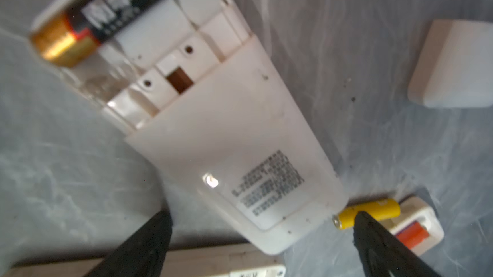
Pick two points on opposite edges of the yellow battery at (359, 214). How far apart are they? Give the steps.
Physical size ≈ 4.5 cm
Opposite edges: (332, 221), (399, 205)
Size in pixels = sqrt((399 - 332)^2 + (221 - 205)^2) = 69 px
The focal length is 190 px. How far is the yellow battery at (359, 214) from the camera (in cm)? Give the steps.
Distance = focal length * physical size / size in pixels = 190 * 4.5 / 69 = 12.4 cm
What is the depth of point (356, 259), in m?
0.155
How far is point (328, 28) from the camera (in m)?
0.076
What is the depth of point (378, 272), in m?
0.082
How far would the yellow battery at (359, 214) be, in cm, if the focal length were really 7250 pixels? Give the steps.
Distance = focal length * physical size / size in pixels = 7250 * 4.5 / 69 = 472.8 cm
